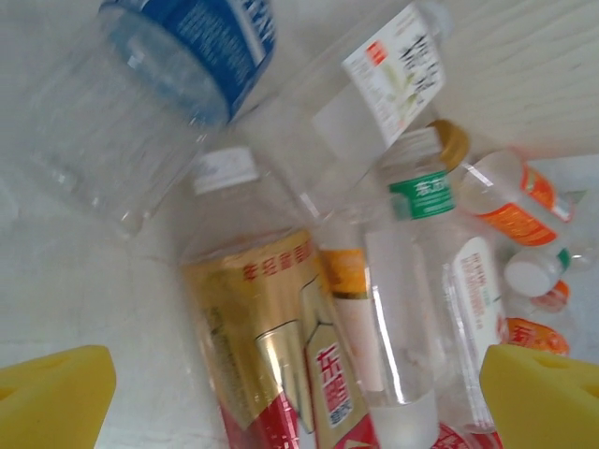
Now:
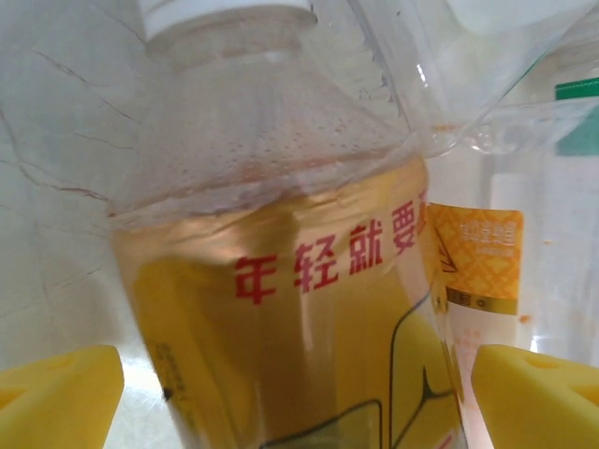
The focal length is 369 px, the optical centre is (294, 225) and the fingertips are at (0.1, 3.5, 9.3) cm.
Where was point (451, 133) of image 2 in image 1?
[325, 216]
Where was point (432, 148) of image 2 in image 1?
[314, 224]
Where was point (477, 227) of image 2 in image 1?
[345, 258]
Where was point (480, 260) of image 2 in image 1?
[349, 274]
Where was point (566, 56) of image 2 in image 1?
[390, 170]
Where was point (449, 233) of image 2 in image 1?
[335, 263]
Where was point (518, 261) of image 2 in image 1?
[363, 272]
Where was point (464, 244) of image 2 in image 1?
[342, 267]
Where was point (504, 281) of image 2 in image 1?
[360, 283]
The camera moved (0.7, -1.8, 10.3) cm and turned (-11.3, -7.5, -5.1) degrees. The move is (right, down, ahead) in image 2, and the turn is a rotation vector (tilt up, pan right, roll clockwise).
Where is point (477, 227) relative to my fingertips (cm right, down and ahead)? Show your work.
Match in image 1: (345, 258)
Lens distortion: small
Corrected for the turn = (345, 258) rotated by (11.3, 7.5, 5.1) degrees = (396, 192)
Shift in x = 396 - 477 = -81 px
Pixels from centre = 396 - 294 = 102 px
Depth = (focal length * move right - pixels from centre * move ahead) / shift = (369 * 0.7 - 102 * 10.3) / (-81) = (258.3 - 1050.6) / (-81) = -792.3 / (-81) = 9.8 cm
Right of the camera = (x - centre x) * depth / focal length = (477 - 294) * 9.8 / 369 = 4.9 cm
Down from the camera = (y - centre y) * depth / focal length = (227 - 225) * 9.8 / 369 = 0.1 cm
Offset = (right, down, depth) - fingertips = (4.9, 0.1, 9.8) - (0.1, 3.5, 9.3) = (4.8, -3.4, 0.5) cm
Between the fingers? no
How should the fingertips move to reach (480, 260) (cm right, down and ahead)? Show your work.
Match in image 1: (349, 274)
Lens distortion: small
Corrected for the turn = (349, 274) rotated by (11.3, 7.5, 5.1) degrees = (398, 208)
Shift in x = 398 - 480 = -82 px
Pixels from centre = 398 - 294 = 104 px
Depth = (focal length * move right - pixels from centre * move ahead) / shift = (369 * 0.7 - 104 * 10.3) / (-82) = (258.3 - 1071.2) / (-82) = -812.9 / (-82) = 9.9 cm
Right of the camera = (x - centre x) * depth / focal length = (480 - 294) * 9.9 / 369 = 5.0 cm
Down from the camera = (y - centre y) * depth / focal length = (260 - 225) * 9.9 / 369 = 0.9 cm
Offset = (right, down, depth) - fingertips = (5.0, 0.9, 9.9) - (0.1, 3.5, 9.3) = (4.9, -2.6, 0.6) cm
Between the fingers? no
